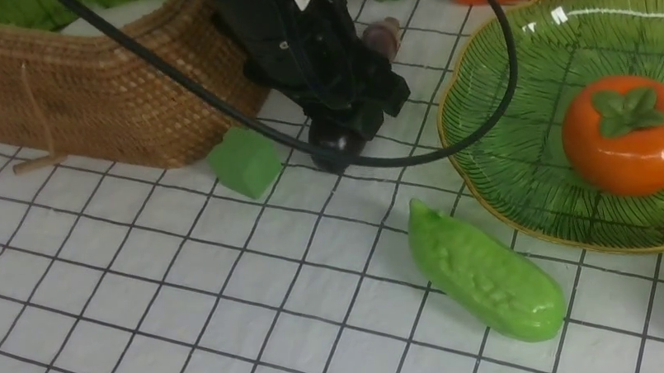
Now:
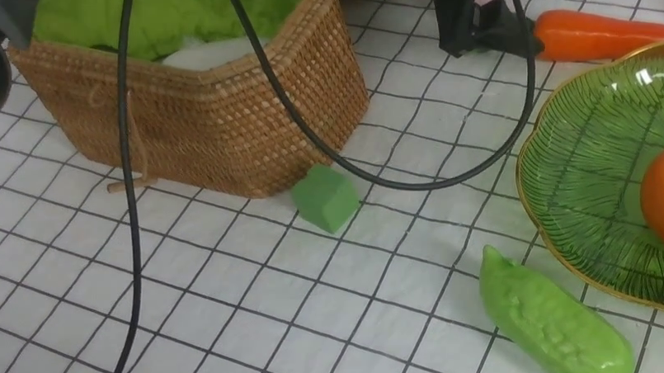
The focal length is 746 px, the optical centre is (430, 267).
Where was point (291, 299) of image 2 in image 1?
[218, 270]
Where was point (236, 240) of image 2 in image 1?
[155, 214]
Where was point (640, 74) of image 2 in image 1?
[556, 13]
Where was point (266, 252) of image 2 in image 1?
[188, 223]
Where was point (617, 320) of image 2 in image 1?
[547, 264]
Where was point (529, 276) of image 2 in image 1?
[457, 227]
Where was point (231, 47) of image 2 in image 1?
[132, 10]
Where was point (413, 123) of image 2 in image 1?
hidden
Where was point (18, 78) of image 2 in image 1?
out of view
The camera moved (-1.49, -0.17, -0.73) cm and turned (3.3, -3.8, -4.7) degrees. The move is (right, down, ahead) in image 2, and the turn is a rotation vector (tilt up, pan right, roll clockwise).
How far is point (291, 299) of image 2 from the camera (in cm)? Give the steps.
In image 1: (218, 270)
Lens distortion: small
With the camera's turn undone = (218, 270) rotated by (-3.3, 3.8, 4.7) degrees = (269, 297)
Shift in x = 269 - 291 = -22 px
Pixels from centre = 269 - 430 = -161 px
Depth = (focal length · move right - pixels from centre · move ahead) / shift = (746 · (-1.49) - (-161) · (-0.73)) / (-22) = (-1111.54 - 117.53) / (-22) = -1229.07 / (-22) = 55.9 cm
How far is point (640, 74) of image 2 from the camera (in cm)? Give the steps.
In image 1: (556, 13)
Lens distortion: small
With the camera's turn undone = (556, 13) rotated by (-3.3, 3.8, 4.7) degrees = (624, 70)
Shift in x = 624 - 640 = -16 px
Pixels from centre = 624 - 430 = 194 px
Depth = (focal length · move right - pixels from centre · move ahead) / shift = (746 · (-1.49) - 194 · (-0.73)) / (-16) = (-1111.54 - (-141.62)) / (-16) = -969.92 / (-16) = 60.6 cm
